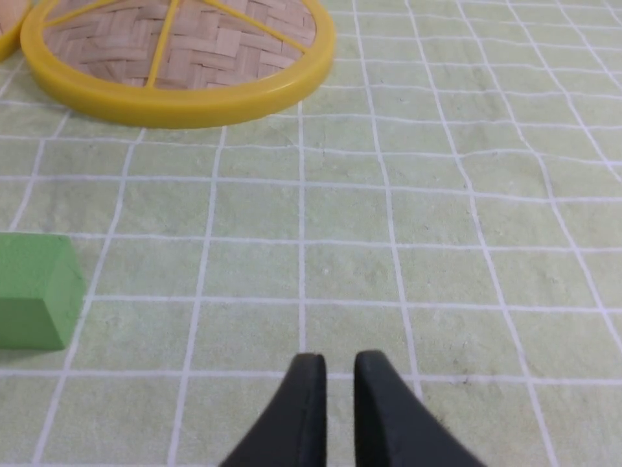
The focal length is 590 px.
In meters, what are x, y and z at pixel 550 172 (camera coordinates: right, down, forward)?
(0.125, -0.032, 0.310)

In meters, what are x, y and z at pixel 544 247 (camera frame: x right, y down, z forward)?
(0.107, 0.006, 0.271)

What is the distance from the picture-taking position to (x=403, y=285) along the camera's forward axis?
0.817 feet

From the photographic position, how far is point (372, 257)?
0.26 m

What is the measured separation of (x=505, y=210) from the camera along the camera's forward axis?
28.7 centimetres

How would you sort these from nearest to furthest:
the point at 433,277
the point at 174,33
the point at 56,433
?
the point at 56,433
the point at 433,277
the point at 174,33

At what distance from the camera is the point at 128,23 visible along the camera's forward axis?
34.5 cm

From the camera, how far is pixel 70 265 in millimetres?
218

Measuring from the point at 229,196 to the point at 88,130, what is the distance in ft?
0.30

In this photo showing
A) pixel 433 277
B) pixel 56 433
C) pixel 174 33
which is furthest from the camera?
pixel 174 33

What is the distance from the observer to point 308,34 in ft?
1.22

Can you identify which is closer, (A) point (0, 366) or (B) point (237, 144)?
(A) point (0, 366)

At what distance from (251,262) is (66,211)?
0.09m

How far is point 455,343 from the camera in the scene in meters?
0.23

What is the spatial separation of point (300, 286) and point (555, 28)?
31.0cm

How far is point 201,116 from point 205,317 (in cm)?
12.7

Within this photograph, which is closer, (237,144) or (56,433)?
(56,433)

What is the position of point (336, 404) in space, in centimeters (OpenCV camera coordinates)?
(0.9, 6.0, 20.8)

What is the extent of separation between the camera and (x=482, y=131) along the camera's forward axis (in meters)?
0.33

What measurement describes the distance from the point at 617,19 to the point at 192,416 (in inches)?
16.89

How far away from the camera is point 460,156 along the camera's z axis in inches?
12.41

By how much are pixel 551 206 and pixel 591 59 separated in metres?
0.17
